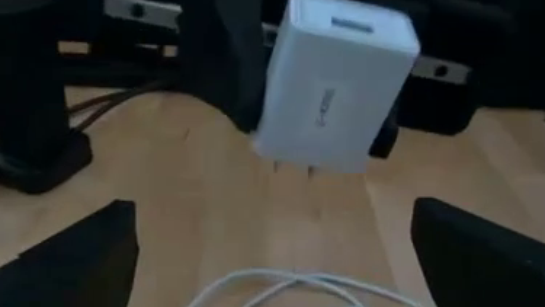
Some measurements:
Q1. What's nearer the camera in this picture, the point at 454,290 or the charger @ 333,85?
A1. the point at 454,290

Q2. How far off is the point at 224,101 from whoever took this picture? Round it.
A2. 18 cm

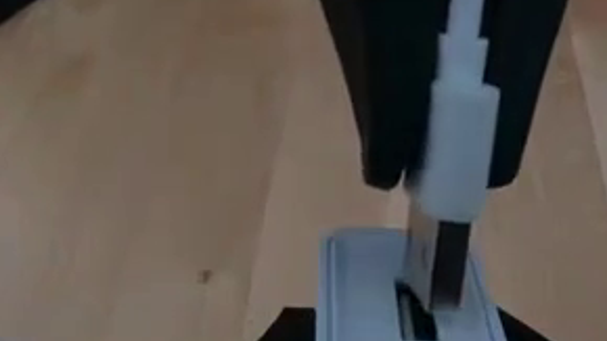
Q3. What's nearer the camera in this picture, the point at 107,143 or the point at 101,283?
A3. the point at 101,283

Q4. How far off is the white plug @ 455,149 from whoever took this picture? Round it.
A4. 8 cm

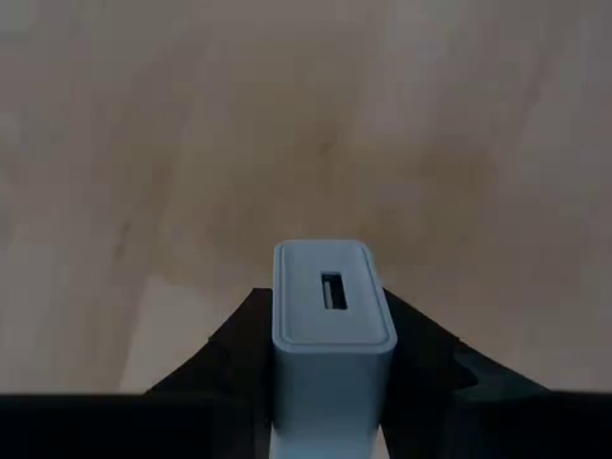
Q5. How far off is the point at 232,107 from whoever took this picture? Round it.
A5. 11 cm

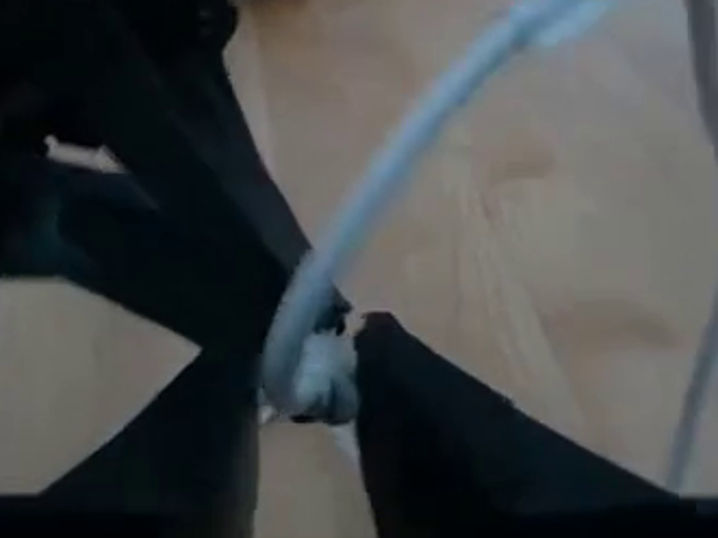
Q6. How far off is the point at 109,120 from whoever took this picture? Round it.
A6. 11 cm

